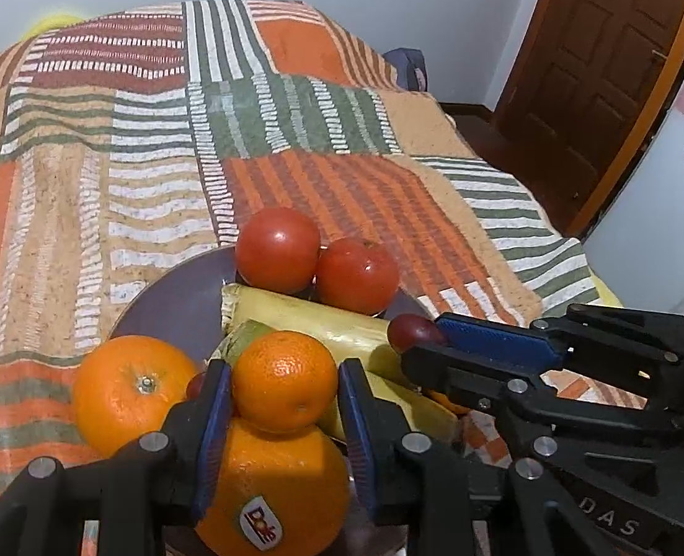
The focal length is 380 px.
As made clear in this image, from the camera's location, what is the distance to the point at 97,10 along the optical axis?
0.73 metres

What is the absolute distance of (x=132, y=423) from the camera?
0.12 meters

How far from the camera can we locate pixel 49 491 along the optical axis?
4.8cm

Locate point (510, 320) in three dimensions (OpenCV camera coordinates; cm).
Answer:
(12.1, 3.0, 25.4)

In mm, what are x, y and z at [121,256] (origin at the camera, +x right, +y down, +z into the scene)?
(-134, -13, 206)

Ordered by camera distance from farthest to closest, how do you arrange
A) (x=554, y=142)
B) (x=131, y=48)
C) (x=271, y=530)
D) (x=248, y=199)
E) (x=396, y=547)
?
1. (x=554, y=142)
2. (x=131, y=48)
3. (x=248, y=199)
4. (x=396, y=547)
5. (x=271, y=530)

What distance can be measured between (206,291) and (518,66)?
2.15m

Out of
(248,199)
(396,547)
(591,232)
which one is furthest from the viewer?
(591,232)

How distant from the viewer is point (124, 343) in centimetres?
13.9

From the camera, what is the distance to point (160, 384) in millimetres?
134

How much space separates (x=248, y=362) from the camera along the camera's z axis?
0.11 metres

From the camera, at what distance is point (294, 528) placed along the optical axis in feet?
0.35

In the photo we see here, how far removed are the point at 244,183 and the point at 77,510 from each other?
0.27 m

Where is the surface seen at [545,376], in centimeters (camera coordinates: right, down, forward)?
(14.6, 6.9, 23.7)

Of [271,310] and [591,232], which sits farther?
[591,232]

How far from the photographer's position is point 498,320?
251mm

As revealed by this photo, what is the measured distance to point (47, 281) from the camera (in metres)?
0.18

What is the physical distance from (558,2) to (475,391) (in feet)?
7.04

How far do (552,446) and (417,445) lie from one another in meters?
0.04

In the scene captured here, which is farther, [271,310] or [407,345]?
[271,310]

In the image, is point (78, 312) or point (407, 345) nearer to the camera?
point (407, 345)

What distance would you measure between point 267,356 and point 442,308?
0.16 metres

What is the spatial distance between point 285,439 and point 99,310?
0.448ft
